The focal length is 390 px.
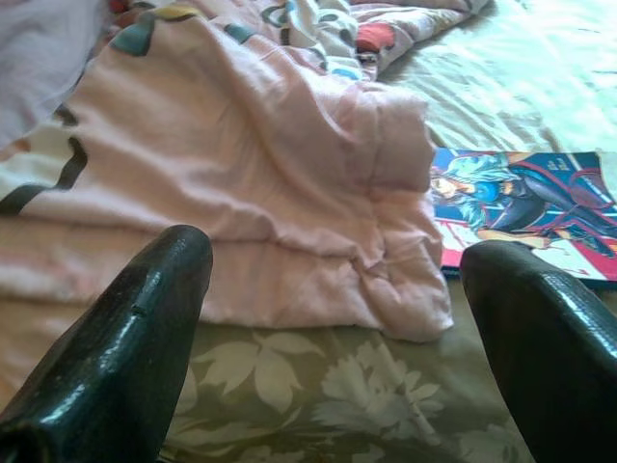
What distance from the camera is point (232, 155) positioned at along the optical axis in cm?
27.5

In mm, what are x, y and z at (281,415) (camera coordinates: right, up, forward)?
(-21, -134, 289)

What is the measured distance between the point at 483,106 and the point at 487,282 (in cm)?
45.0

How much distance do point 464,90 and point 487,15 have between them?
27.0cm

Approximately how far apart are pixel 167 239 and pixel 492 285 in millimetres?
75

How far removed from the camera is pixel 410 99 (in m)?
0.29

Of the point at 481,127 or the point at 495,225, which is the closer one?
the point at 495,225

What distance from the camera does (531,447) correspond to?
73mm

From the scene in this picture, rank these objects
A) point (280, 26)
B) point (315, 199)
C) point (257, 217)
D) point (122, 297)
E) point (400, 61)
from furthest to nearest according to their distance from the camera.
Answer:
1. point (400, 61)
2. point (280, 26)
3. point (315, 199)
4. point (257, 217)
5. point (122, 297)

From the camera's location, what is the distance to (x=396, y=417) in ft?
0.92

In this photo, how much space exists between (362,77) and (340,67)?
2.4 cm

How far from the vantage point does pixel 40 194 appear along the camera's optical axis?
22.5 centimetres

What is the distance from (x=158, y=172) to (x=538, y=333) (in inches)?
9.31

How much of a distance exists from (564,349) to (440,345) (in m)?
0.23

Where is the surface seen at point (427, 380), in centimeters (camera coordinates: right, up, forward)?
(8.6, -10.5, 27.9)

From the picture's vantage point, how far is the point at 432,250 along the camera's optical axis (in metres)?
0.28

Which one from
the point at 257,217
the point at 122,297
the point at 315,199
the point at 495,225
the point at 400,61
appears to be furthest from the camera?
the point at 400,61

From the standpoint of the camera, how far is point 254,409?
0.936 feet

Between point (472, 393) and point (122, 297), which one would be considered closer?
point (122, 297)

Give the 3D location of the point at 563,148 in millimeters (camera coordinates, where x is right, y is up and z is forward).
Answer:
(290, 100, 432)

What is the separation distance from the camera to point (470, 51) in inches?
21.79

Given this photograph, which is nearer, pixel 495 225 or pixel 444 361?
pixel 444 361

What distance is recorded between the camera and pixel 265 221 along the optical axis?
0.850 ft
